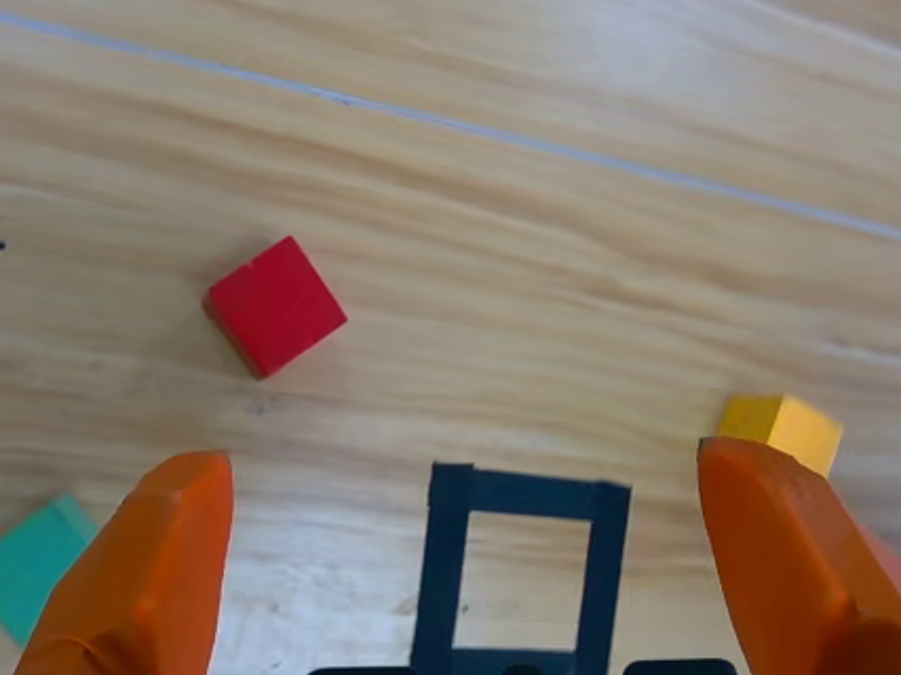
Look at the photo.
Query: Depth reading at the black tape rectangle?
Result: 0.389 m.
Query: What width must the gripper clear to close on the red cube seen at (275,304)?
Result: 0.043 m.
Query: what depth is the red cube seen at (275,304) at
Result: 0.316 m.
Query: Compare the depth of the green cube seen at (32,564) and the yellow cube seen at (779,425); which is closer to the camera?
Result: The green cube.
